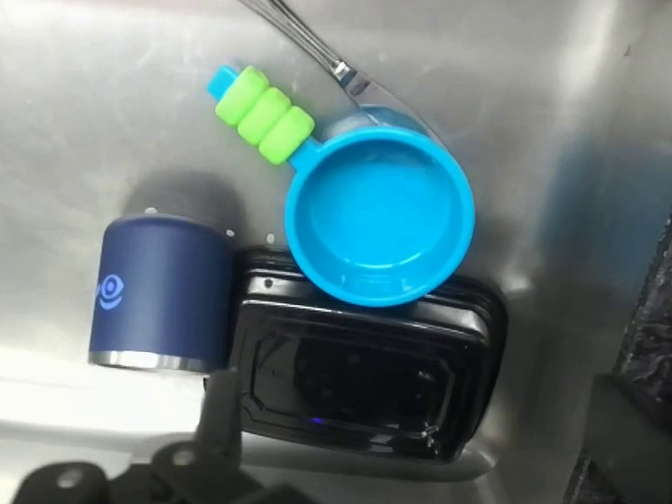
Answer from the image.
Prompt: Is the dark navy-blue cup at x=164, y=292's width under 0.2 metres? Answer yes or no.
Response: Yes.

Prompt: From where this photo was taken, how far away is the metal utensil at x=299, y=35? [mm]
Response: 391 millimetres or so.

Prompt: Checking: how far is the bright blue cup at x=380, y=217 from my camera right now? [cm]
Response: I'd estimate 44.7 centimetres.

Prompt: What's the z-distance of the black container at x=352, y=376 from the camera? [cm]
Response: 44.6 centimetres or so.

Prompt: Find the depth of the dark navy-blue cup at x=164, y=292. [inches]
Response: Around 15.5 inches.

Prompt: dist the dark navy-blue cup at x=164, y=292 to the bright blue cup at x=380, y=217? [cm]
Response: Best guess: 15.9 centimetres.

